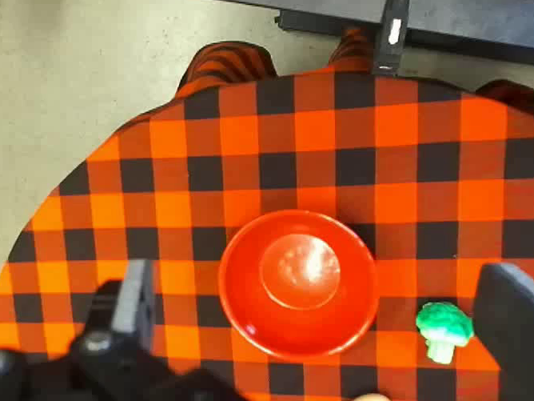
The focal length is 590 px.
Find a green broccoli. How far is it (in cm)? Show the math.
Position in the image: (444, 322)
Opposite edges: (419, 311), (457, 345)
Size in pixels = √((457 - 419)² + (345 - 311)²) = 51 px
Physical size ≈ 5.1 cm
Depth = focal length × physical size / size in pixels = 590 × 5.1 / 51 = 59.0 cm
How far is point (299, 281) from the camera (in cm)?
66.8
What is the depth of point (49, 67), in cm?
161.1
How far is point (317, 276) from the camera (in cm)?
66.2
